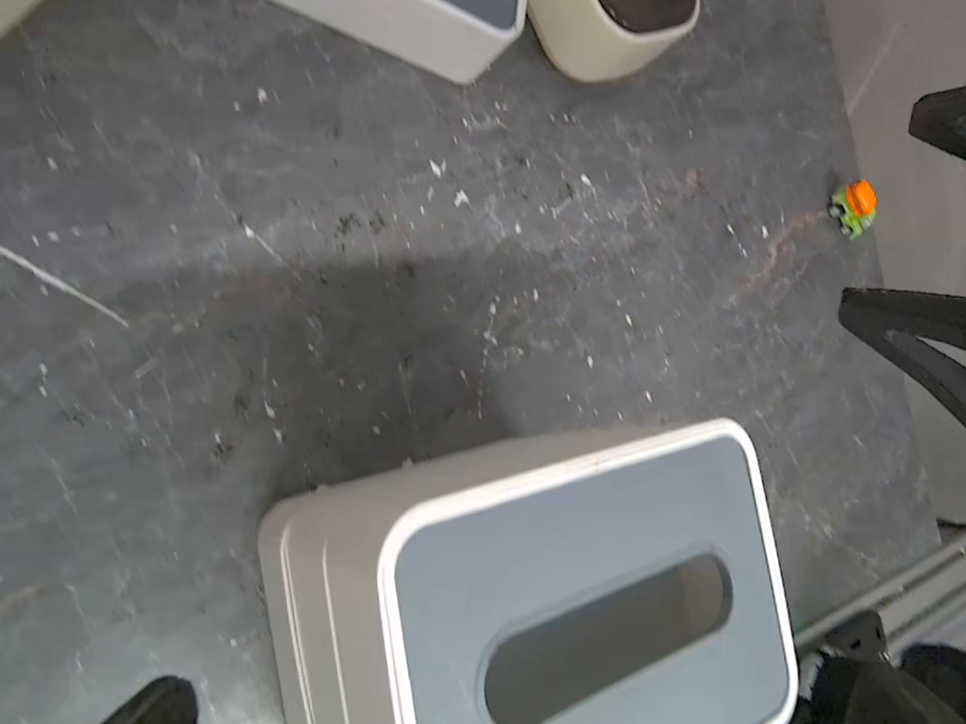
The side offset from the fingertips to the grey lid at (500, 570) works out to 9mm left.
Projected onto the approach axis, the distance from the fingertips to the grey lid at (500, 570) comes to 108mm.
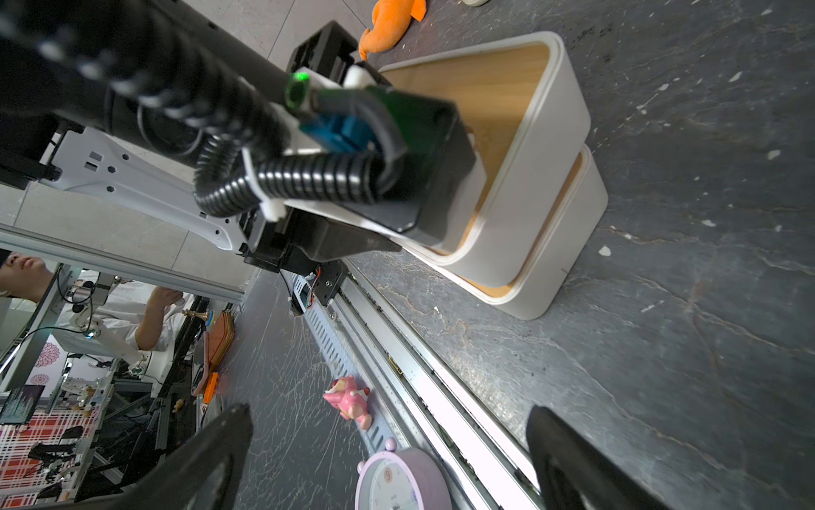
The side offset from the fingertips to the pink clock at (400, 482) works out to 5mm right.
Projected onto the approach axis, the distance from the fingertips to the pink clock at (400, 482) comes to 75mm.
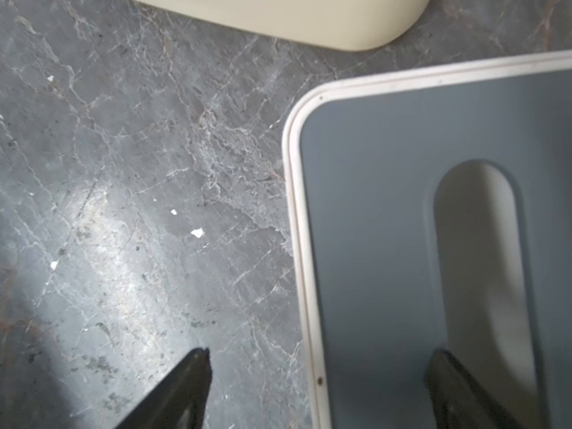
The side offset from the fingertips to the top grey-lidded box at (551, 115) works out to 72mm right.
Projected onto the approach axis, the distance from the fingertips to the top grey-lidded box at (551, 115) comes to 34mm.
